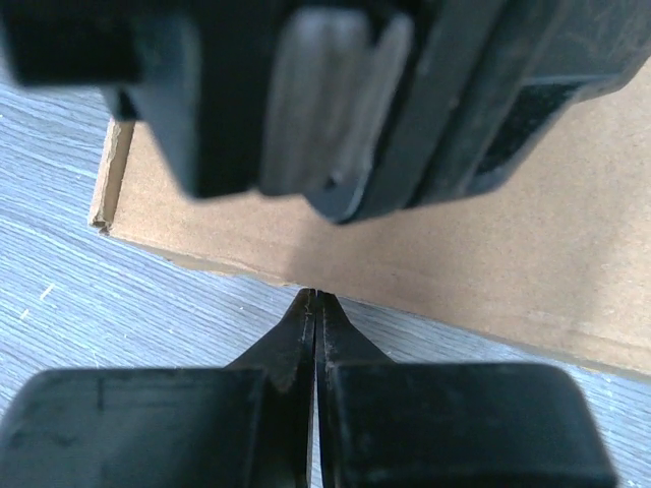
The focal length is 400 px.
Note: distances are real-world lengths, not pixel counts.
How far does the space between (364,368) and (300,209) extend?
3.21 inches

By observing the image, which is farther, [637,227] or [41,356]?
[41,356]

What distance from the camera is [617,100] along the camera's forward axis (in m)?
0.10

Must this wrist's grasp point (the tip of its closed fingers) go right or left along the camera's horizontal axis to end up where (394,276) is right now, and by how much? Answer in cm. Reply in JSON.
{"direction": "right", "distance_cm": 2.2}

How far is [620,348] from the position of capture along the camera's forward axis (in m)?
0.09

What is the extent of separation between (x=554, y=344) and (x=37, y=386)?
0.10 metres

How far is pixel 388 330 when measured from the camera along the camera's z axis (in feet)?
0.52

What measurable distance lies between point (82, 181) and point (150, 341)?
83mm

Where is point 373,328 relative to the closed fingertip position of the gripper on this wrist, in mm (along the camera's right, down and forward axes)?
(24, 14, 10)

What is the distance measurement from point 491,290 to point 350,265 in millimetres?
36

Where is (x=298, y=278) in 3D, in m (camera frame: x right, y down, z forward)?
(-0.006, 0.008, 0.112)

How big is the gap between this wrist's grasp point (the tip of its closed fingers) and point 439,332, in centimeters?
5.0

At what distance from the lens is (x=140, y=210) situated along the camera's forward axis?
0.12 metres

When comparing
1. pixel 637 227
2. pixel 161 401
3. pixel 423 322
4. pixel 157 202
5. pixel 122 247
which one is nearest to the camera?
pixel 161 401

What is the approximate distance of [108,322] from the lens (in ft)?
0.60

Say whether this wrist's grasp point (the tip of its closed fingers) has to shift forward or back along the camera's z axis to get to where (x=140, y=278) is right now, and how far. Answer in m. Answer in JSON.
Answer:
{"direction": "forward", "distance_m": 0.032}

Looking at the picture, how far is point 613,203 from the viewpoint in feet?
0.31

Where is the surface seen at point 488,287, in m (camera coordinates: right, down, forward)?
(0.043, 0.010, 0.100)

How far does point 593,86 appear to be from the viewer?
70mm

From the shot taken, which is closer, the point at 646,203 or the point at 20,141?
the point at 646,203

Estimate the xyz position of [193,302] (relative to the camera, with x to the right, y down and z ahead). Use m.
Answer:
(-0.055, 0.024, 0.175)

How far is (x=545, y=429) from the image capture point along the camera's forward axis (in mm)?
31

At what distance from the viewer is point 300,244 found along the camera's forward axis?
0.11m

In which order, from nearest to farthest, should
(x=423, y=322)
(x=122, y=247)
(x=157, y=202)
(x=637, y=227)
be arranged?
(x=637, y=227), (x=157, y=202), (x=423, y=322), (x=122, y=247)

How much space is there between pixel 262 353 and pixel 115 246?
13.0cm

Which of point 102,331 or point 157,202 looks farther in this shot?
point 102,331
